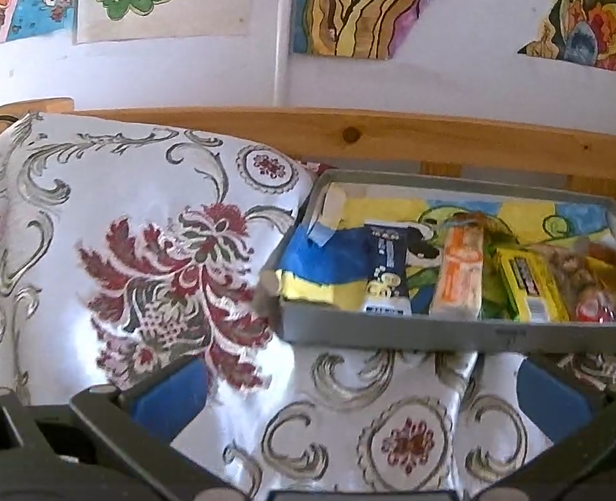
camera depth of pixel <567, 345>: 32.0 cm
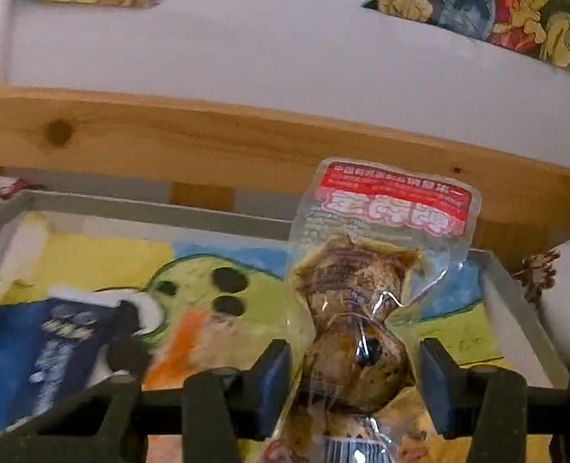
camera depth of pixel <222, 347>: 21.8 cm
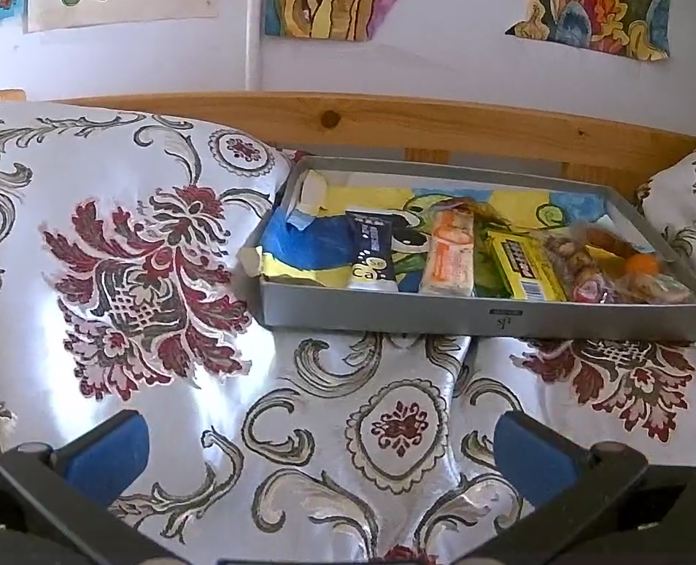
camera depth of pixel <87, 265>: 32.9 cm
